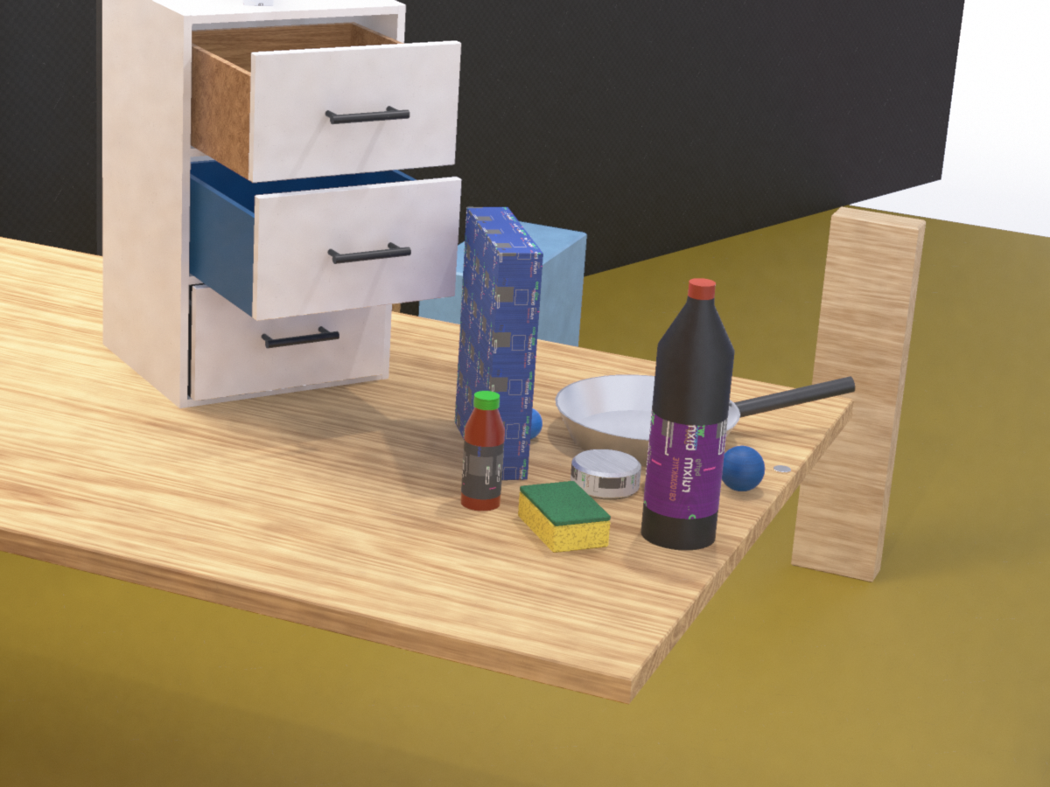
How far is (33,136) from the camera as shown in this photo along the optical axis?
4.768 m

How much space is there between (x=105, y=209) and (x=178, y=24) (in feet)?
1.264

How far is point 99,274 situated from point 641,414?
938 mm

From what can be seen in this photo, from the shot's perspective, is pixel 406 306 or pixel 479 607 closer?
pixel 479 607

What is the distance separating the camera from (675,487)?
2.539 metres

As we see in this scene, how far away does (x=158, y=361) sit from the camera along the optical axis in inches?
115.19

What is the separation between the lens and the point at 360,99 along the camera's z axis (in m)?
2.676

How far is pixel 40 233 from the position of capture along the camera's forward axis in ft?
15.929

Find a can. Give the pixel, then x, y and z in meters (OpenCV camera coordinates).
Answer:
[606,474], at (0.099, 0.098, 2.678)

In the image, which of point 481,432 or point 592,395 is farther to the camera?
point 592,395

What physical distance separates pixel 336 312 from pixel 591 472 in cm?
47.0

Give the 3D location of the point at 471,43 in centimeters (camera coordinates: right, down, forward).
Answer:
(-13.8, -90.0, 570.2)

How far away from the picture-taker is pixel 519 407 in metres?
2.697

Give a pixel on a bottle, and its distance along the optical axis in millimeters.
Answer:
(483,455), 2609 millimeters

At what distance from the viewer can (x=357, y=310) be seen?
296.5cm

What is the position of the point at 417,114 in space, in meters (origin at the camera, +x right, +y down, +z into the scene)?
(-0.131, -0.342, 2.725)

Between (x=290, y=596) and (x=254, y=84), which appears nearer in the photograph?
(x=290, y=596)

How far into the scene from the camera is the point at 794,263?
21.599 ft

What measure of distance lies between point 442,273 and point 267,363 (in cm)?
28.6
